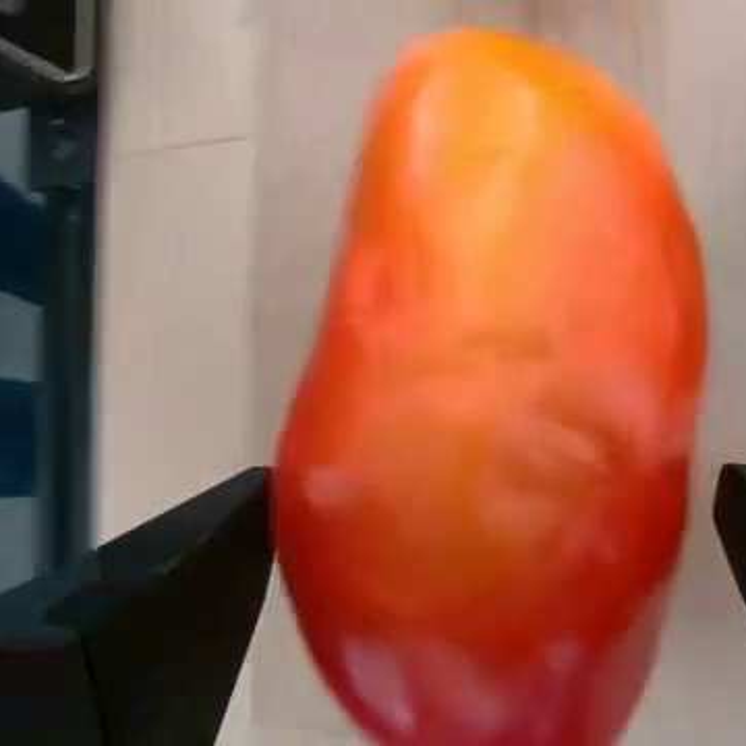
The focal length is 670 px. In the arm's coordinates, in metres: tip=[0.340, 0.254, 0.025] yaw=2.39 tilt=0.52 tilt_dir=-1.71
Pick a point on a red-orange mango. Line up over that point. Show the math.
Red-orange mango: at (492, 374)
Spot straight below the gripper: (496, 490)
Offset right in the image ≈ 0.006 m
Offset up in the image ≈ 0.018 m
Image right, in the arm's axes = (cos(yaw), sin(yaw)) = (cos(2.39), sin(2.39)) = (-0.731, 0.683)
Image up, in the arm's axes = (-sin(yaw), cos(yaw)) = (-0.683, -0.731)
Move = offset right × image right + offset up × image up = 0.006 × (-0.731, 0.683) + 0.018 × (-0.683, -0.731) = (-0.017, -0.009) m
Goal = tip + move = (0.340, 0.254) + (-0.017, -0.009) = (0.323, 0.245) m
Length of the move = √((-0.017)² + (-0.009)²) = 0.019 m
Lined up already (within 0.02 m)? 0.019 < 0.02, so yes
